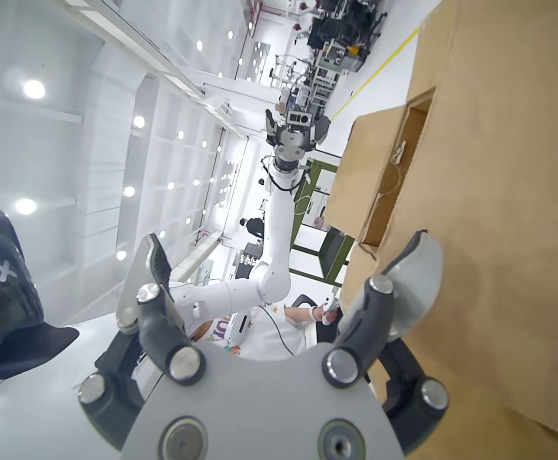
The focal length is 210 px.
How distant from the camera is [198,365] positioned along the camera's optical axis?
2.19 inches

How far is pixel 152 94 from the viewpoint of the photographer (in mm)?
4428

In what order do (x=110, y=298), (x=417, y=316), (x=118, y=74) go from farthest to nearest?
1. (x=110, y=298)
2. (x=118, y=74)
3. (x=417, y=316)

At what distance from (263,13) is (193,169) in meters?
5.041

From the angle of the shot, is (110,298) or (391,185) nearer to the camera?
(391,185)

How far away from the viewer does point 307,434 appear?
4.4 centimetres

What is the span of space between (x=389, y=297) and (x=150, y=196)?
6.072 metres

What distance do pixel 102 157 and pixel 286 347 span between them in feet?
16.075

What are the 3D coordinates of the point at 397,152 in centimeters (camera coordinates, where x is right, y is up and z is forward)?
(19.5, 10.5, 31.5)

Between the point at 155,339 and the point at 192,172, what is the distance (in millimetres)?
6916

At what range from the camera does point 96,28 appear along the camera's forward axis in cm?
308.6

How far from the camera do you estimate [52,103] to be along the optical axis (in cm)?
299.5

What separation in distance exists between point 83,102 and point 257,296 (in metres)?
4.877

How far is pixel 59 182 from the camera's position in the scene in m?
3.366

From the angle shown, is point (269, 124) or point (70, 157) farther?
point (70, 157)

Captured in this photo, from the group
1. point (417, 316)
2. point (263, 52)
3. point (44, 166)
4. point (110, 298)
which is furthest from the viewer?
point (263, 52)

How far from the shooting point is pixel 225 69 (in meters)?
5.882

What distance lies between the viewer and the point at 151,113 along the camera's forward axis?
446.1 centimetres

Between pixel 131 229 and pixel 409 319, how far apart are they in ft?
20.046

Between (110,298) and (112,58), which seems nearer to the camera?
(112,58)

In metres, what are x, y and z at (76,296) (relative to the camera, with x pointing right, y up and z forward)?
(-4.101, -1.626, 4.118)

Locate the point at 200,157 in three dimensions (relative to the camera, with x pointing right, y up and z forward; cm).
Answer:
(-224.4, 196.7, 649.9)

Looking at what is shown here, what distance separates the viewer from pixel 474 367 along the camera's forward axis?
0.399ft
